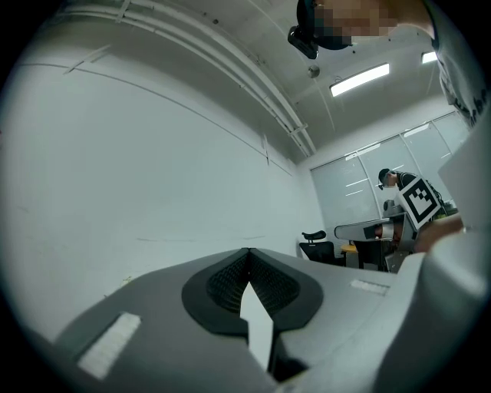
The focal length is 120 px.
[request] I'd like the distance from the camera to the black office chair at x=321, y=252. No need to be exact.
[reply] About 132 centimetres from the camera.
